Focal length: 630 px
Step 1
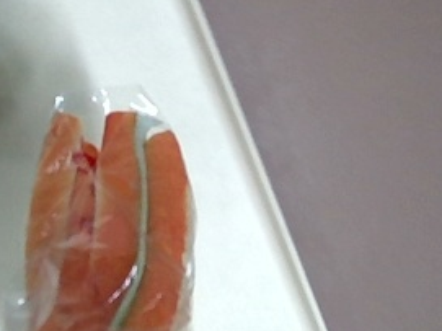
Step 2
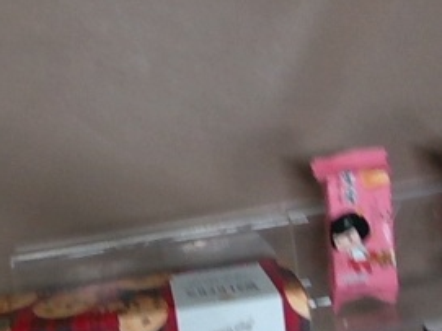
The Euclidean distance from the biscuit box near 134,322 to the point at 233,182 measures 16 cm.
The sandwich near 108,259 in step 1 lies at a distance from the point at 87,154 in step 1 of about 3 cm.
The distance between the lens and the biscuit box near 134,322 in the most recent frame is 43 cm.
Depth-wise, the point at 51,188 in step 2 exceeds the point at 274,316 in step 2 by 8 cm.
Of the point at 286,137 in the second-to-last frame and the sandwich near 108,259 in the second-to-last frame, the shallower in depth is the sandwich near 108,259 in the second-to-last frame.
